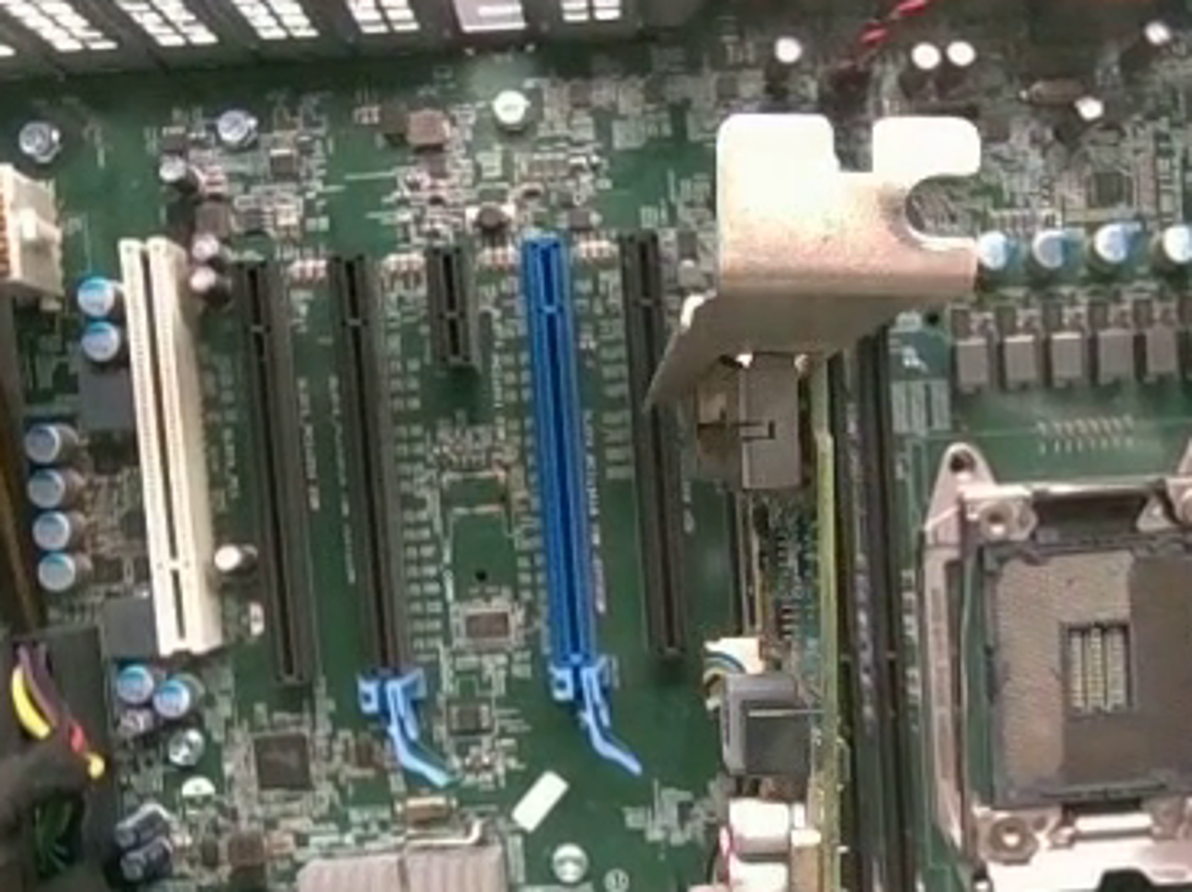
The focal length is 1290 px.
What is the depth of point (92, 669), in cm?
27.1
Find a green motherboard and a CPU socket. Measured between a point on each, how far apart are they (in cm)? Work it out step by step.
Green motherboard: pixel (398, 170), depth ≈ 27.4 cm
CPU socket: pixel (1076, 600), depth ≈ 28.5 cm
Offset in the image plane ≈ 17.5 cm
Depth offset = 28.5 - 27.4 = 1.1 cm
Total distance = √(offset in the image plane² + depth offset²) = √(17.5² + 1.1²) = 17.5 cm
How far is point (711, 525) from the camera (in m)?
0.280
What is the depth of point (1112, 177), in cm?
28.0
